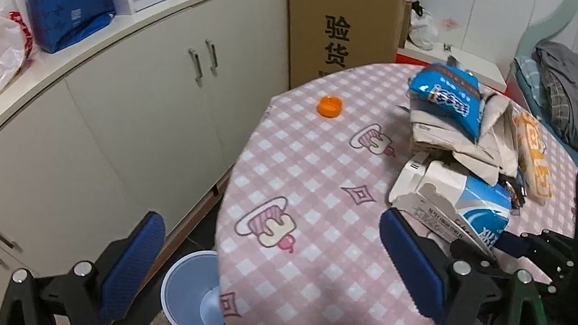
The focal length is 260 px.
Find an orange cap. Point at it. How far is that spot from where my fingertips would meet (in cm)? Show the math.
Where the fingertips would meet: at (269, 206), depth ≈ 13.1 cm
Orange cap: at (329, 106), depth ≈ 31.4 cm
Ahead = object depth − fingertip depth = 31.4 − 13.1 = 18.3 cm
Right of the fingertips ≈ 7.3 cm
Down from the fingertips ≈ -7.4 cm
Distance = √(ahead² + right² + down²) = √(18.3² + 7.3² + (-7.4)²) = 21.0 cm
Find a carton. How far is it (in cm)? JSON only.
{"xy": [451, 207], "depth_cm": 17.7}
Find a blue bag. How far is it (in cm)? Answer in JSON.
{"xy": [70, 8], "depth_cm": 44.2}
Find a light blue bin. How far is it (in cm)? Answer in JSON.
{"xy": [195, 294], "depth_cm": 71.1}
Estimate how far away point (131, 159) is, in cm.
63.3
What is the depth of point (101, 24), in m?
0.537
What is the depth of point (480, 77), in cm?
101.8
